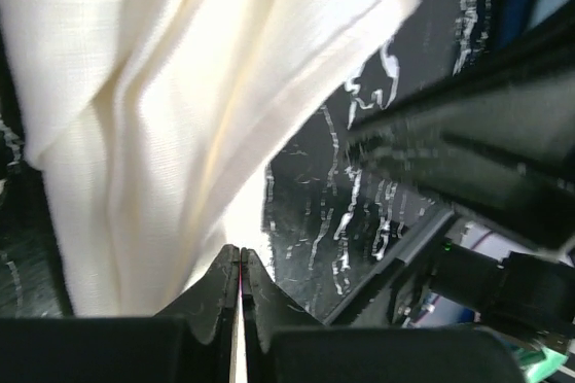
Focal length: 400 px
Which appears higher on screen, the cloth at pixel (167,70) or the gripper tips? The cloth at pixel (167,70).
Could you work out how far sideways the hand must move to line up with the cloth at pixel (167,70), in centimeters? 2.3 cm to the left.
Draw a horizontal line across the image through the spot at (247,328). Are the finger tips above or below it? Above.
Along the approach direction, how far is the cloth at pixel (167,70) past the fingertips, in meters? ~0.031 m.
